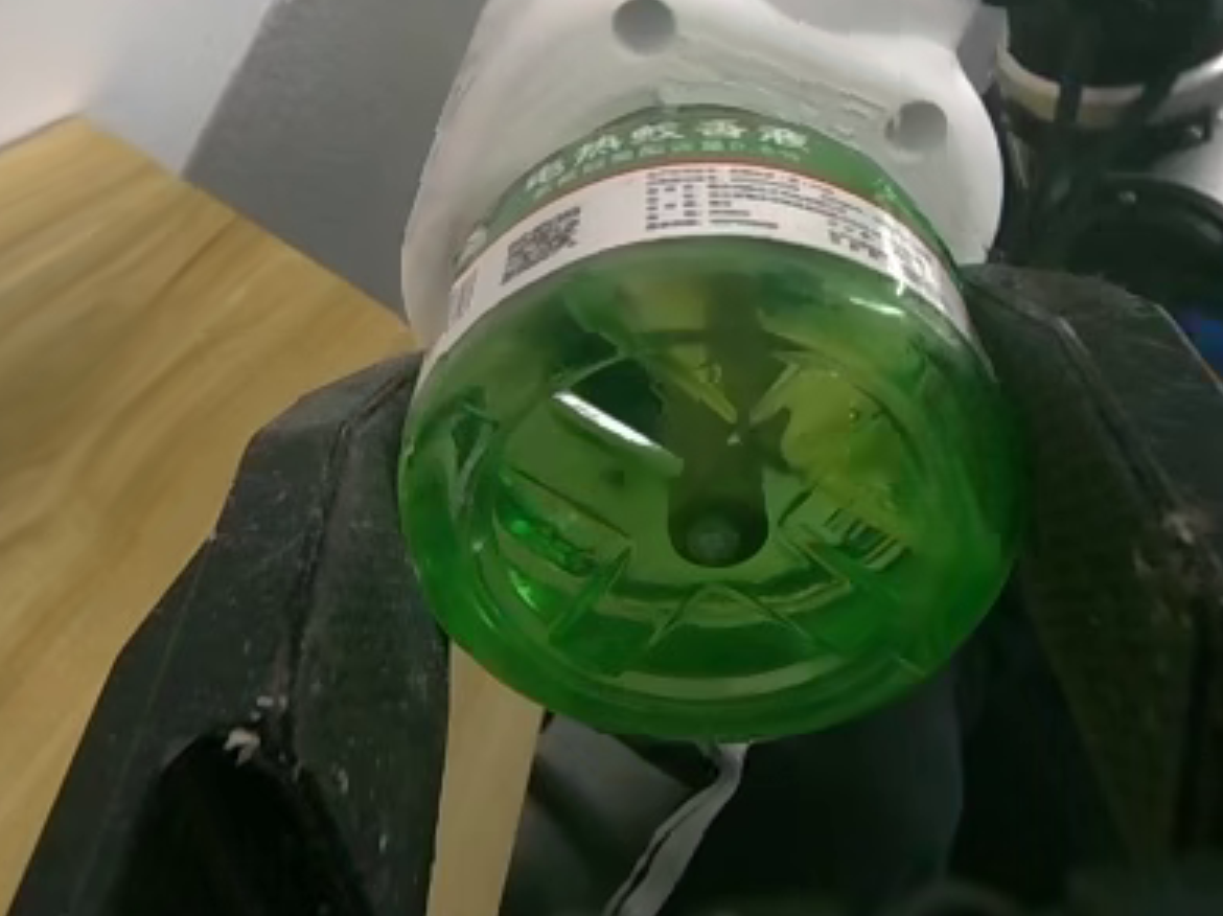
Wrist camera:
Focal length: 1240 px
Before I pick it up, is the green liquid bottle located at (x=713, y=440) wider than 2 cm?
Yes.

